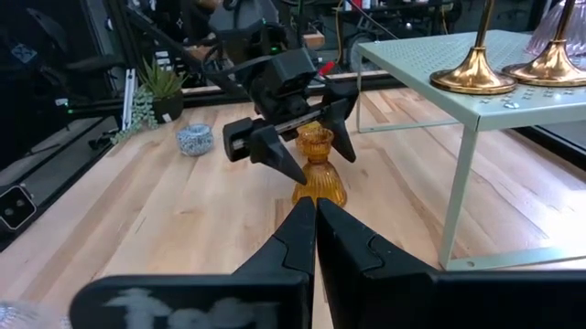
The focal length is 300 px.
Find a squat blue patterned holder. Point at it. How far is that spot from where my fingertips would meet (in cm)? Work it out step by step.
Where the fingertips would meet: pixel (321, 215), depth ≈ 10.9 cm
Squat blue patterned holder: pixel (194, 136), depth ≈ 51.0 cm
Forward = object depth - fingertip depth = 51.0 - 10.9 = 40.1 cm
Right of the fingertips ≈ -17.8 cm
Down from the fingertips ≈ -6.7 cm
Distance = √(forward² + right² + down²) = √(40.1² + (-17.8)² + (-6.7)²) = 44.4 cm
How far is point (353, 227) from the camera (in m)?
0.080
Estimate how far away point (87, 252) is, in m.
0.336
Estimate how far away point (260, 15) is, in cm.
33.9
